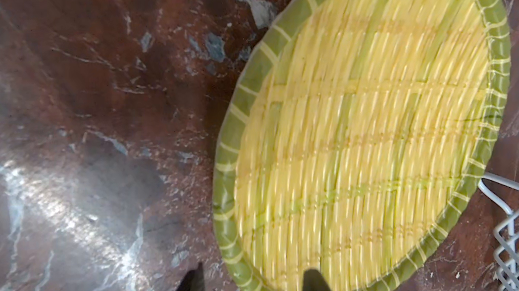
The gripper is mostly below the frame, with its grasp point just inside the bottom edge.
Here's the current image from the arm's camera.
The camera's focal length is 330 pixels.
> Please check if the fingers are aligned to the woven plate at (365, 113) within 2.7 cm.
a: No
b: Yes
a
> How much further along its pointing direction must the tool tip go to reach the level of the woven plate at (365, 113)?
a: 4.3 cm
b: 8.4 cm
b
